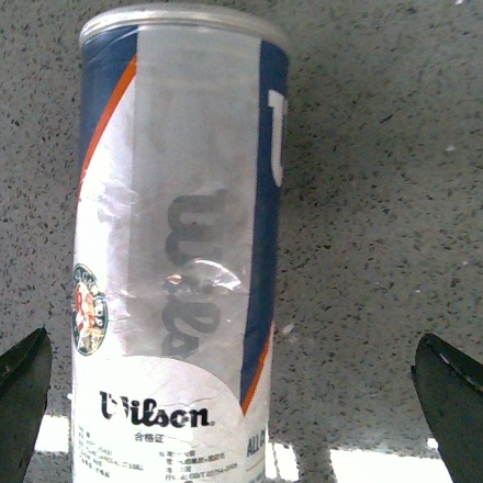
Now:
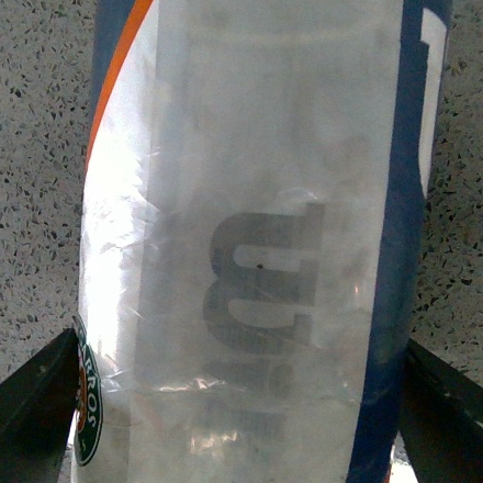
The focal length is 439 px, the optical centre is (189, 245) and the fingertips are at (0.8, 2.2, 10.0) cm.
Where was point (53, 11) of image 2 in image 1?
[42, 65]
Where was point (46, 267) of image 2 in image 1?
[40, 249]
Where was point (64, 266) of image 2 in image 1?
[54, 247]
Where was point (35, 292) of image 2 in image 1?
[32, 268]
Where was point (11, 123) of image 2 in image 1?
[12, 145]
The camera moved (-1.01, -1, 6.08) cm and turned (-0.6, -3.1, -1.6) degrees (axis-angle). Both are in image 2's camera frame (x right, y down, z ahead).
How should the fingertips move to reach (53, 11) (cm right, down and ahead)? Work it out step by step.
In image 1: (42, 65)
Lens distortion: small
Corrected for the turn = (42, 65) rotated by (0.6, 3.1, 1.6) degrees = (72, 59)
Parallax in y = 59 − 11 = 48 px
Pixels from centre = 59 − 245 = -186 px
Depth = (focal length × move down − pixels from centre × move ahead) / parallax = (439 × (-1) − (-186) × 6.08) / 48 = (-439 − (-1130.88)) / 48 = 691.88 / 48 = 14.4 cm
Right of the camera = (x − centre x) × depth / focal length = (53 − 189) × 14.4 / 439 = -4.5 cm
Down from the camera = (y − centre y) × depth / focal length = (11 − 245) × 14.4 / 439 = -7.7 cm
Offset = (right, down, depth) − fingertips = (-4.5, -7.7, 14.4) − (0.8, 2.2, 10.0) = (-5.3, -9.9, 4.4) cm
Between the fingers? no
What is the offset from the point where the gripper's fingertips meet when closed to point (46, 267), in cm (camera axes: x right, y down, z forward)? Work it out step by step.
In image 1: (40, 249)
Lens distortion: small
Corrected for the turn = (40, 249) rotated by (0.6, 3.1, 1.6) degrees = (66, 241)
Parallax in y = 241 − 267 = -26 px
Pixels from centre = 241 − 245 = -4 px
Depth = (focal length × move down − pixels from centre × move ahead) / parallax = (439 × (-1) − (-4) × 6.08) / (-26) = (-439 − (-24.32)) / (-26) = -414.68 / (-26) = 15.9 cm
Right of the camera = (x − centre x) × depth / focal length = (46 − 189) × 15.9 / 439 = -5.2 cm
Down from the camera = (y − centre y) × depth / focal length = (267 − 245) × 15.9 / 439 = 0.8 cm
Offset = (right, down, depth) − fingertips = (-5.2, 0.8, 15.9) − (0.8, 2.2, 10.0) = (-6.0, -1.4, 5.9) cm
Between the fingers? no
